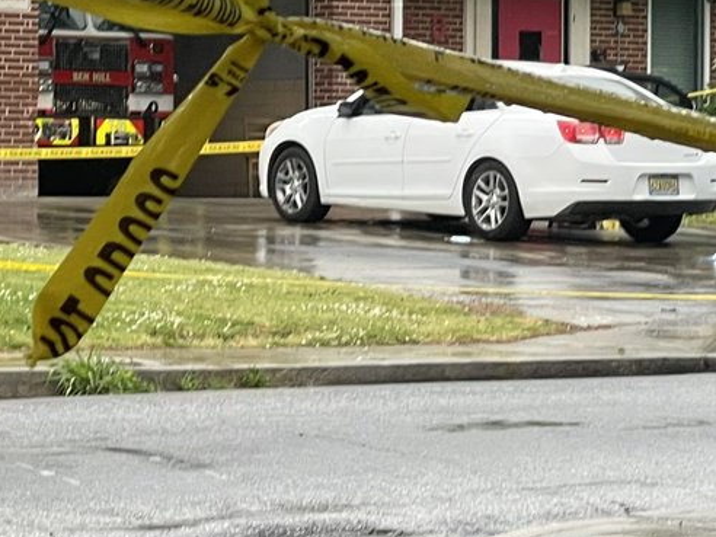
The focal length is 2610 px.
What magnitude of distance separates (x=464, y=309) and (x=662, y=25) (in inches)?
702

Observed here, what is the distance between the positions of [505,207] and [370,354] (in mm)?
8546

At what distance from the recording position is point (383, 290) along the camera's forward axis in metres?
17.6

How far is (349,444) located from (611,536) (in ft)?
10.6

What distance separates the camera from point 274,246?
21605 mm

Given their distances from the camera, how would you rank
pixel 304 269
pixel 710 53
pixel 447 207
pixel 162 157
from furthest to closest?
pixel 710 53
pixel 447 207
pixel 304 269
pixel 162 157

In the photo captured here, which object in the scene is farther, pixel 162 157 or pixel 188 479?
pixel 188 479

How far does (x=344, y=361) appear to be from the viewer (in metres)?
14.2

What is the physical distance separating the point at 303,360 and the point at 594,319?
2998 millimetres

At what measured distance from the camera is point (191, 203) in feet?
93.5

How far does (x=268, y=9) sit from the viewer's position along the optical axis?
16.6ft

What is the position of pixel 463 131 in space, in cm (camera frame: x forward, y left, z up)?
(2348, -94, 123)

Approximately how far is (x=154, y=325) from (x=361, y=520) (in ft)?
19.4

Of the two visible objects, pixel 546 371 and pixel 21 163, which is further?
pixel 21 163

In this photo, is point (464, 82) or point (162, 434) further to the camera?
point (162, 434)

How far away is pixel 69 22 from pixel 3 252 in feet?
37.9

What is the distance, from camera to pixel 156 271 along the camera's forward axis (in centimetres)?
1797

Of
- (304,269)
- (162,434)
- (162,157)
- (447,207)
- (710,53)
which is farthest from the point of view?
(710,53)

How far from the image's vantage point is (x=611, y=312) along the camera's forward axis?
678 inches

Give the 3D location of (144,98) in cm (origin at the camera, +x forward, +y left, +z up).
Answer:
(3095, 254, 203)

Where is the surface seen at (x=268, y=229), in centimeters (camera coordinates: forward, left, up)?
(2387, 82, 36)

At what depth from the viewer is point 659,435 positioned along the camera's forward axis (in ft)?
38.2

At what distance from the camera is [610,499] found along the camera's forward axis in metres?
9.69
